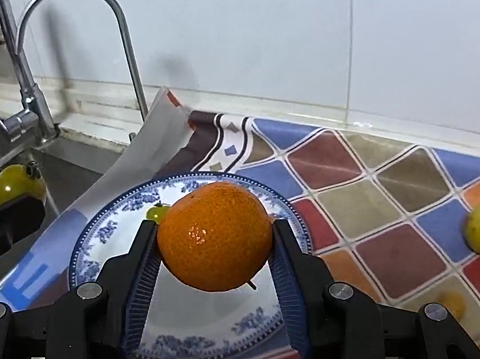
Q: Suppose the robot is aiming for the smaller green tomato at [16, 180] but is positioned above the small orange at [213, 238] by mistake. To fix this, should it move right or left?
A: left
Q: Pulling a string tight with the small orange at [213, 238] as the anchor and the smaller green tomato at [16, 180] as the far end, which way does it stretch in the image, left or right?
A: left
